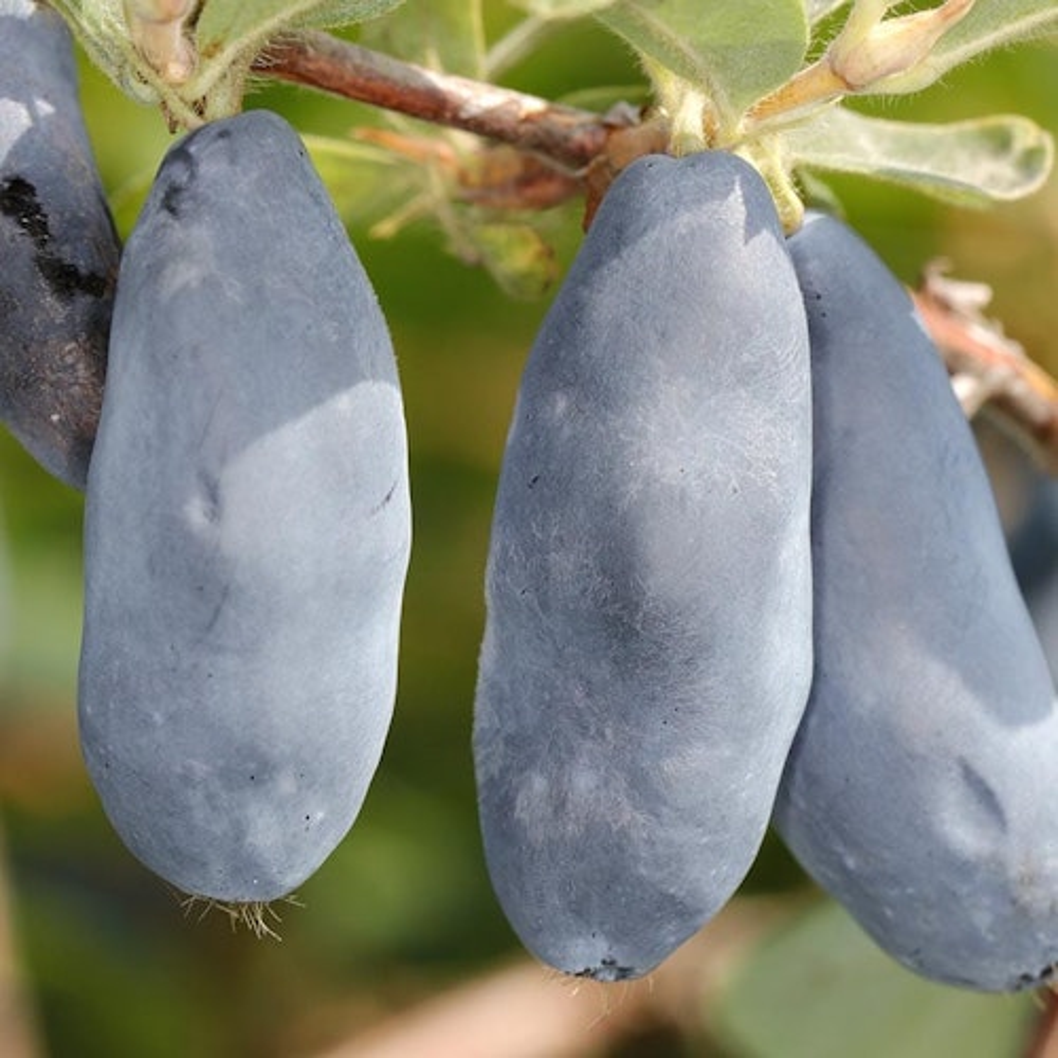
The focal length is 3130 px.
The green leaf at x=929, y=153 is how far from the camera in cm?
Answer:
11 centimetres.
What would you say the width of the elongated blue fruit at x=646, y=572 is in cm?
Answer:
1 centimetre.
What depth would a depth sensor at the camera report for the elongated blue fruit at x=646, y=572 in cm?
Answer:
9 centimetres.
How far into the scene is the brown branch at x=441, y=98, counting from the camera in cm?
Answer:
10 centimetres.
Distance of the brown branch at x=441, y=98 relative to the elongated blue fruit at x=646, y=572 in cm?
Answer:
2 centimetres.
